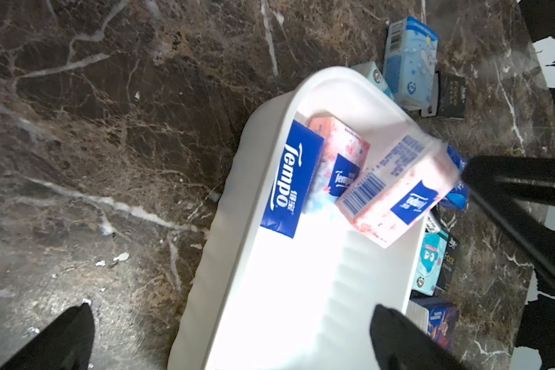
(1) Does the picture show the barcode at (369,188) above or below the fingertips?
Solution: above
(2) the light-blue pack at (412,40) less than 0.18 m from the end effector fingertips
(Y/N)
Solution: N
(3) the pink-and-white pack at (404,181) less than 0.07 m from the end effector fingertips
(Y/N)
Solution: N
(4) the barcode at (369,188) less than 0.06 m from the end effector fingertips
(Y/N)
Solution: N
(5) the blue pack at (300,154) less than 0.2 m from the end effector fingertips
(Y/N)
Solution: Y
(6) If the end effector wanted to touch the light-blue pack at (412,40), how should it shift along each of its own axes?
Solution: 0.167 m to the right, 0.069 m up, 0.222 m forward
